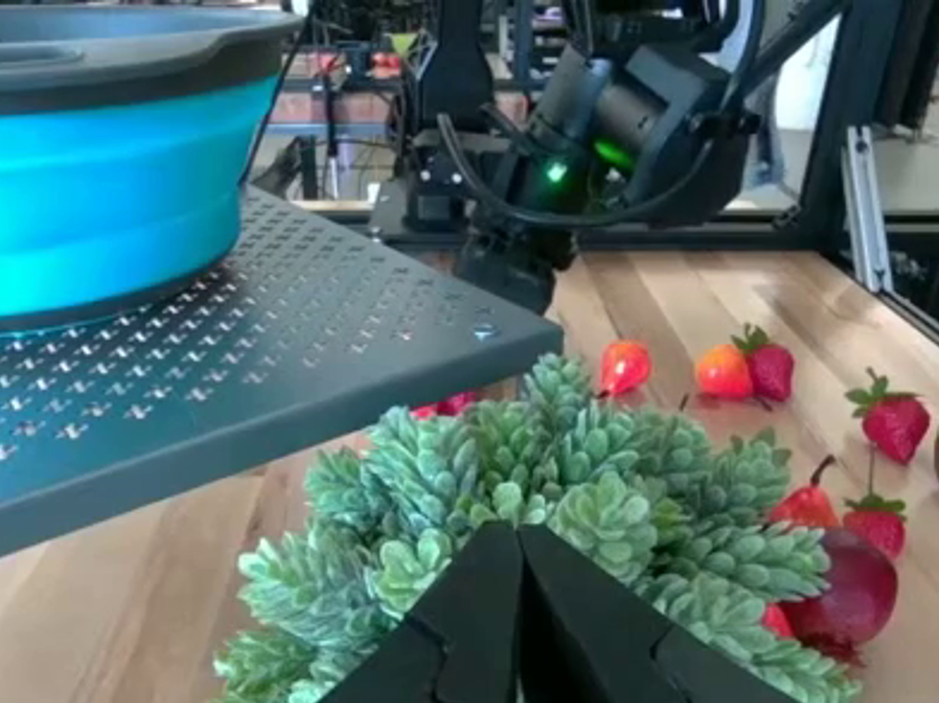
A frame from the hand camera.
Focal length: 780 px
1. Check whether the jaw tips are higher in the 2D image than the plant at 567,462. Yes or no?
No.
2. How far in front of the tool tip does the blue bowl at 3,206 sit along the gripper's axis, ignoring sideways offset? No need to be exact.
Approximately 5 in.
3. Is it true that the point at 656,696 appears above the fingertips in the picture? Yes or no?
No.
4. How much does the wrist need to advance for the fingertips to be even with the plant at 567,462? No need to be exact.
Approximately 3 in.
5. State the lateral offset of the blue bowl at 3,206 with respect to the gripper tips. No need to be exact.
Maybe 5 in to the left.
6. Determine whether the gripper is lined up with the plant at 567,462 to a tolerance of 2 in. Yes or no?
Yes.
